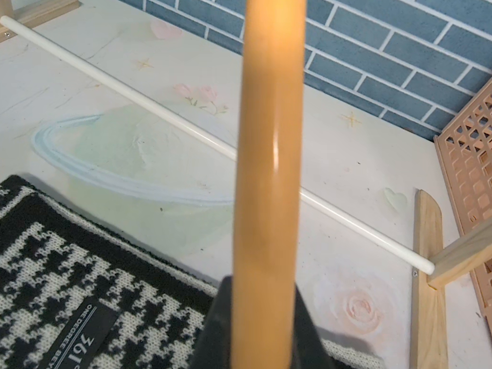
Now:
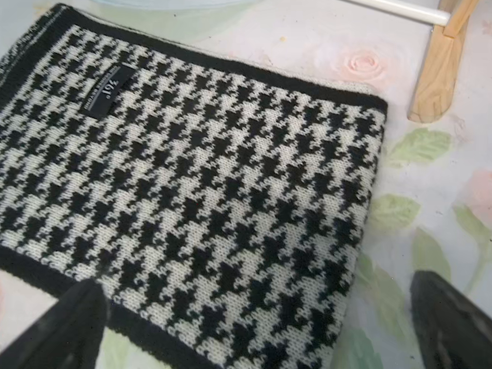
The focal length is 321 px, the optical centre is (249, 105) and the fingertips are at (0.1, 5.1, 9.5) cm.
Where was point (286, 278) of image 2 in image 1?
out of view
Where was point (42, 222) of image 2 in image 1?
out of view
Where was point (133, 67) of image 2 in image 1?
[114, 307]
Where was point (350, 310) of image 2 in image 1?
out of view
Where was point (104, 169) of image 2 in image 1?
out of view
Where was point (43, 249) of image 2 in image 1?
out of view
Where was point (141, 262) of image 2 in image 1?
out of view
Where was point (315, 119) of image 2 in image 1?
out of view
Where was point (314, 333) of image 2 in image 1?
out of view
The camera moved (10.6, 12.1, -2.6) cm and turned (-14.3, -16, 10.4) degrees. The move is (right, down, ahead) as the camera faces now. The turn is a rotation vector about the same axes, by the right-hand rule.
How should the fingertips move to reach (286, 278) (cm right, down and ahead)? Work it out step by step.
Match in image 1: out of view, so can't triangulate
Depth by eye ≈ 21.3 cm
Right of the camera ≈ 2.5 cm
Down from the camera ≈ 10.7 cm
Offset = (right, down, depth) - fingertips = (2.5, 10.7, 21.3) - (0.1, 5.1, 9.5) = (2.4, 5.6, 11.8) cm
Would closing now pinch that exact spot? no
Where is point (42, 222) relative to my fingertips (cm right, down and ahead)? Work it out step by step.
Match in image 1: out of view, so can't triangulate
Depth by eye ≈ 24.2 cm
Right of the camera ≈ -15.7 cm
Down from the camera ≈ 8.2 cm
Offset = (right, down, depth) - fingertips = (-15.7, 8.2, 24.2) - (0.1, 5.1, 9.5) = (-15.8, 3.1, 14.7) cm
Would closing now pinch that exact spot? no
